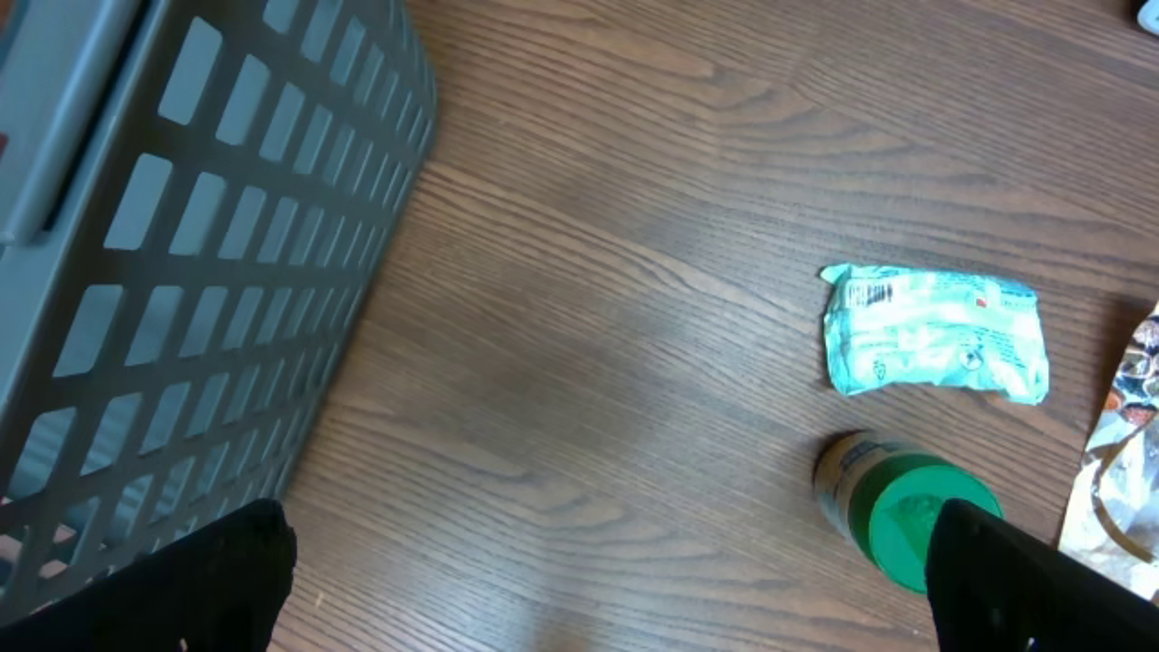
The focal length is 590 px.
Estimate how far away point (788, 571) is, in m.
0.378
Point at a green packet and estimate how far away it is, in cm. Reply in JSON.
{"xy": [924, 326], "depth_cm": 33.8}
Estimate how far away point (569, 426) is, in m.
0.384
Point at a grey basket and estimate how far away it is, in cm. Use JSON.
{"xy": [183, 290], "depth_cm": 18.1}
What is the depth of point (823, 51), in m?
0.365
